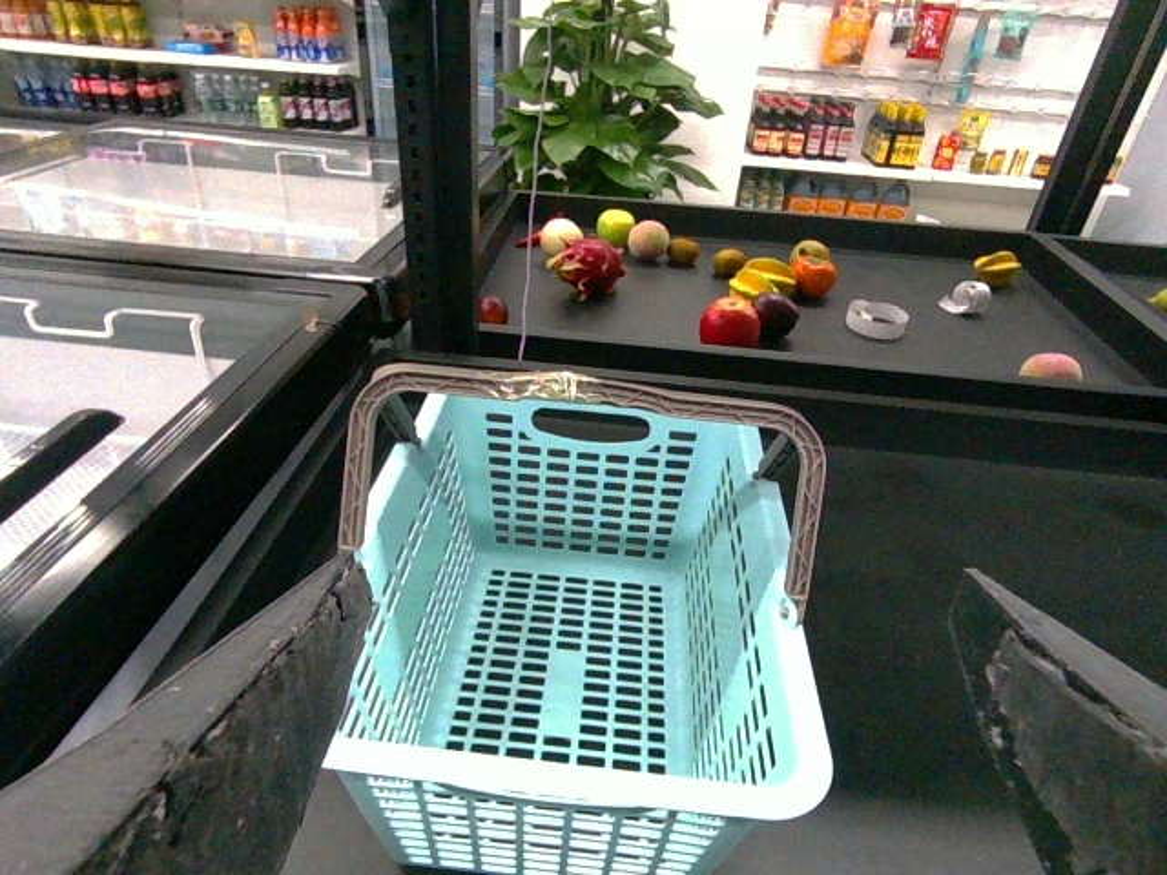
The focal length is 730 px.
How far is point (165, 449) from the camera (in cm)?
61.8
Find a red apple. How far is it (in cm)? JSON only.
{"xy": [493, 308], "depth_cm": 117.4}
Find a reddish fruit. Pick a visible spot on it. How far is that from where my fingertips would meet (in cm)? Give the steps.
Where the fingertips would meet: pixel (656, 579), depth ~ 10.2 cm
Reddish fruit: pixel (732, 323), depth ~ 117.2 cm
Ahead = object depth - fingertip depth = 117.2 - 10.2 = 107.0 cm
Right of the fingertips ~ 23.0 cm
Down from the fingertips ~ -21.8 cm
Total distance = sqrt(ahead**2 + right**2 + down**2) = sqrt(107.0**2 + 23.0**2 + (-21.8)**2) = 111.6 cm
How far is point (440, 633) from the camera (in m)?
0.630
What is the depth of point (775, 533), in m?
0.502
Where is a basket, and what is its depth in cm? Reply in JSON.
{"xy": [580, 693], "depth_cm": 63.0}
